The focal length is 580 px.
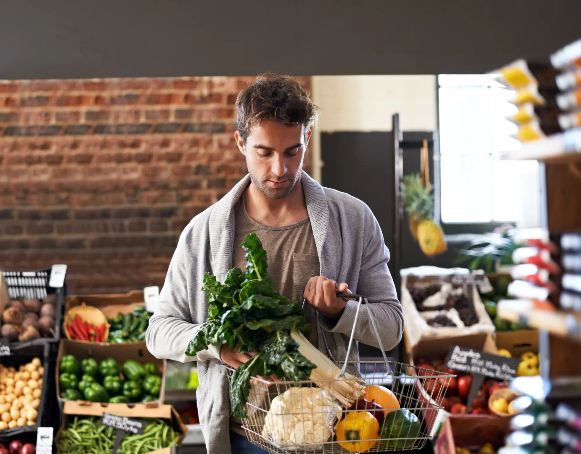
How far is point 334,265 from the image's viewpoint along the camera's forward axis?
6.15 feet

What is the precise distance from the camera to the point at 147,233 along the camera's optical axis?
4141 millimetres

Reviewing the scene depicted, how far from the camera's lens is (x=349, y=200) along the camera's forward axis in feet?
6.59

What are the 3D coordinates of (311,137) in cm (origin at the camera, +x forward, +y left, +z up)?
(462, -17, 71)

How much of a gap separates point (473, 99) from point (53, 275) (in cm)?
350

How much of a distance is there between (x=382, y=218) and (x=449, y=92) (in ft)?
4.15

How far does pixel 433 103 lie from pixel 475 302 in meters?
1.89

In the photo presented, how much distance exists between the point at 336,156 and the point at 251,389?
3.26m

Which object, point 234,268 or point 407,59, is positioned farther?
point 407,59

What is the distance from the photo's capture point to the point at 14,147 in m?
4.07

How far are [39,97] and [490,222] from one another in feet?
11.6

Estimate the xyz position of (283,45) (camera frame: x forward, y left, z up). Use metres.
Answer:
(2.89, 0.03, 0.91)

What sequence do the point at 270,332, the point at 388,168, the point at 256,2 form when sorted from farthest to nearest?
the point at 388,168 > the point at 256,2 > the point at 270,332

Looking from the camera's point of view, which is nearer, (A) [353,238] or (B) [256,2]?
(A) [353,238]

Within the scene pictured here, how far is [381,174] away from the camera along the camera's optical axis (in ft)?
15.0

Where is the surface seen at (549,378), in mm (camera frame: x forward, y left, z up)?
(1324, -593, -345)

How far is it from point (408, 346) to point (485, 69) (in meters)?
1.65

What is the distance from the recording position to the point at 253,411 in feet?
5.19

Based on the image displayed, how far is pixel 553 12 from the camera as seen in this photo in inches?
115

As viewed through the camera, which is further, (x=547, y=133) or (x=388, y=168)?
(x=388, y=168)

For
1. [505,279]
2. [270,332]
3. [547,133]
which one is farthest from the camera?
[505,279]

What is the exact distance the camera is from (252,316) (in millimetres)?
1503

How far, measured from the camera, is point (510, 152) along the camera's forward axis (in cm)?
120
